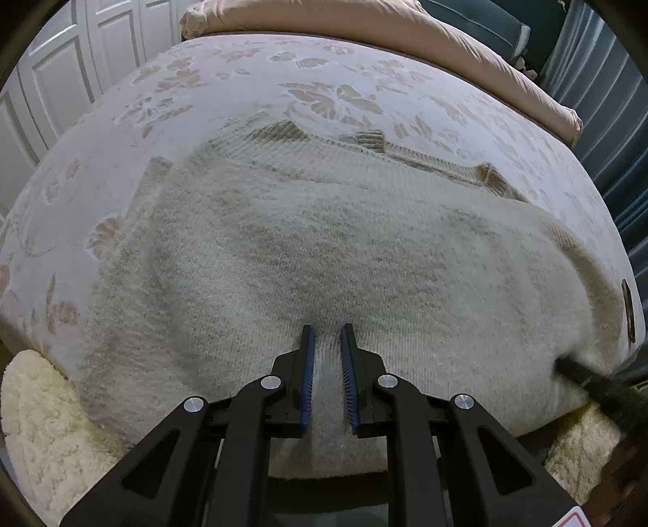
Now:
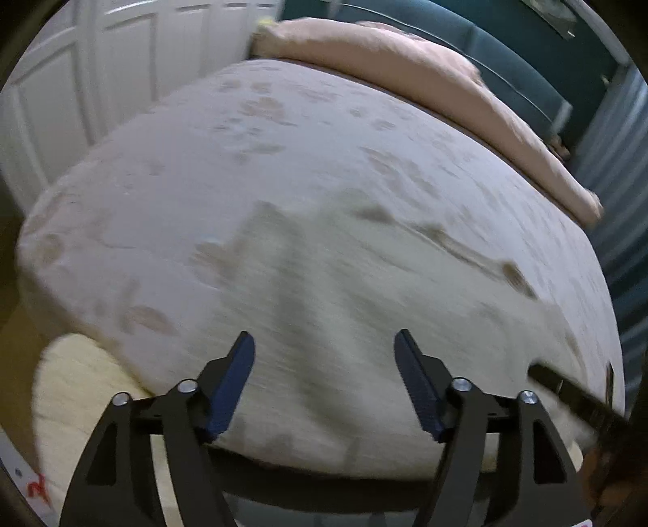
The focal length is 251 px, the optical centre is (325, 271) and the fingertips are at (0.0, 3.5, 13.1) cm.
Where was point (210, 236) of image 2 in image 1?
[110, 212]
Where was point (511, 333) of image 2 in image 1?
[503, 246]
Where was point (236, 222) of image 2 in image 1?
[134, 189]
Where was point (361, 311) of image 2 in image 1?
[251, 245]
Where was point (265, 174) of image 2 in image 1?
[168, 135]
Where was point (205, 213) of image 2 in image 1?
[108, 191]
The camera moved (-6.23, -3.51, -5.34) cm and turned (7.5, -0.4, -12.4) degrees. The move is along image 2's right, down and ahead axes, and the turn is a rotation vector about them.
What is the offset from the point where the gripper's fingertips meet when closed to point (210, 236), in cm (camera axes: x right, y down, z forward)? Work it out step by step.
Same point in image 1: (110, 212)
Lens distortion: too large to triangulate
Depth ~ 21.1 cm
Right of the camera ~ -10.5 cm
Down from the camera ~ -3.2 cm
From the fingertips = (right, down, depth) - fingertips = (-10.5, -3.2, 21.1) - (0.0, 3.5, 13.1) = (-10.5, -6.7, 8.0) cm
Between the fingers? no
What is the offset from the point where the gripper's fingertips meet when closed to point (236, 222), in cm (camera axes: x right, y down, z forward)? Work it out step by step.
Same point in image 1: (134, 189)
Lens distortion: too large to triangulate
Depth ~ 22.6 cm
Right of the camera ~ -8.4 cm
Down from the camera ~ -4.7 cm
From the fingertips = (right, down, depth) - fingertips = (-8.4, -4.7, 22.6) - (0.0, 3.5, 13.1) = (-8.4, -8.2, 9.5) cm
Between the fingers? no
